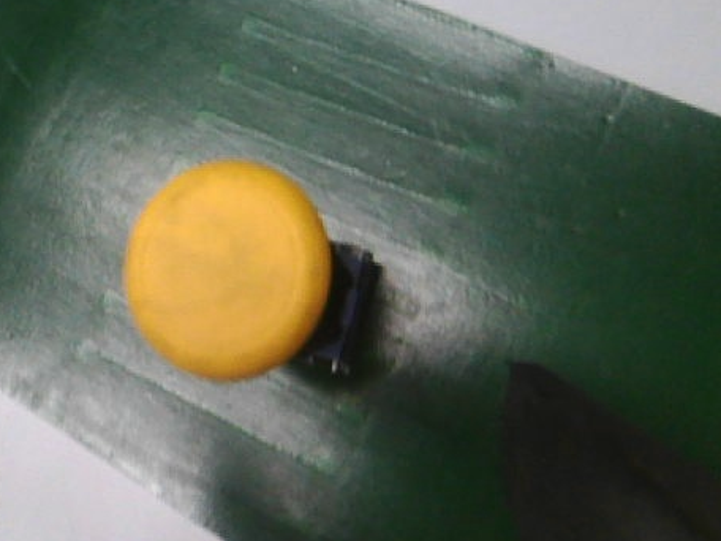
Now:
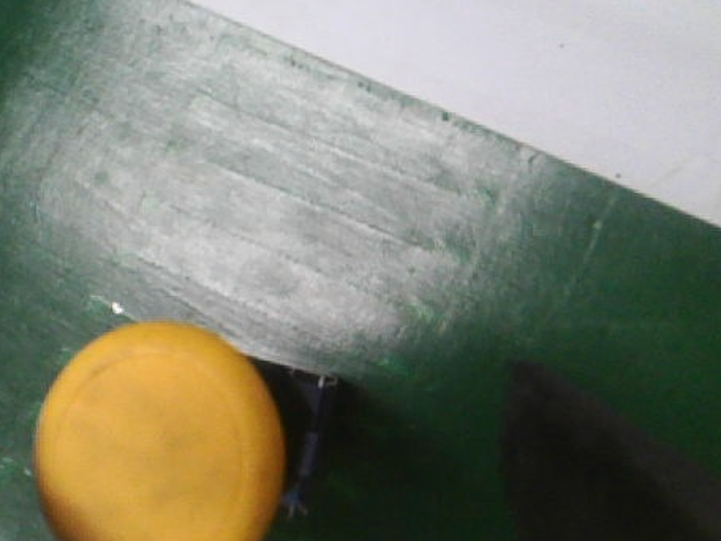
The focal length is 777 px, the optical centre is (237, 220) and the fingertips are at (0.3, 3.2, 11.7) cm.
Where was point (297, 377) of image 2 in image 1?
[340, 248]
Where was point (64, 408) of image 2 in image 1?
[149, 229]
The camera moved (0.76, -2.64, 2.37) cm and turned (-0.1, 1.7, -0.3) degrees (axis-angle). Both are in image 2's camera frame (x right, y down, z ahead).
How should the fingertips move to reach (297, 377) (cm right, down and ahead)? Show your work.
Same point in image 1: (340, 248)
Lens distortion: small
With the camera's turn undone = (340, 248) rotated by (0.1, -1.7, 0.3) degrees = (316, 247)
Disparity in y = 247 - 377 = -130 px
Pixels from centre = 247 - 220 = 27 px
Depth = (focal length × move down - pixels from centre × move ahead) / disparity = (777 × (-2.64) - 27 × 2.37) / (-130) = (-2051.28 - 63.99) / (-130) = -2115.27 / (-130) = 16.3 cm
Right of the camera = (x - centre x) × depth / focal length = (297 - 237) × 16.3 / 777 = 1.3 cm
Down from the camera = (y - centre y) × depth / focal length = (377 - 220) × 16.3 / 777 = 3.3 cm
Offset = (right, down, depth) - fingertips = (1.3, 3.3, 16.3) - (0.3, 3.2, 11.7) = (1.0, 0.1, 4.6) cm
If I closed now, would that point be between the fingertips? no
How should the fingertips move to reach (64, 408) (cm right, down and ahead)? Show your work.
Same point in image 1: (149, 229)
Lens distortion: small
With the camera's turn undone = (149, 229) rotated by (0.1, -1.7, 0.3) degrees = (126, 227)
Disparity in y = 227 - 408 = -181 px
Pixels from centre = 227 - 220 = 7 px
Depth = (focal length × move down - pixels from centre × move ahead) / disparity = (777 × (-2.64) - 7 × 2.37) / (-181) = (-2051.28 - 16.59) / (-181) = -2067.87 / (-181) = 11.4 cm
Right of the camera = (x - centre x) × depth / focal length = (64 - 237) × 11.4 / 777 = -2.5 cm
Down from the camera = (y - centre y) × depth / focal length = (408 - 220) × 11.4 / 777 = 2.8 cm
Offset = (right, down, depth) - fingertips = (-2.5, 2.8, 11.4) - (0.3, 3.2, 11.7) = (-2.8, -0.4, -0.3) cm
If I closed now, would that point be between the fingertips? maybe
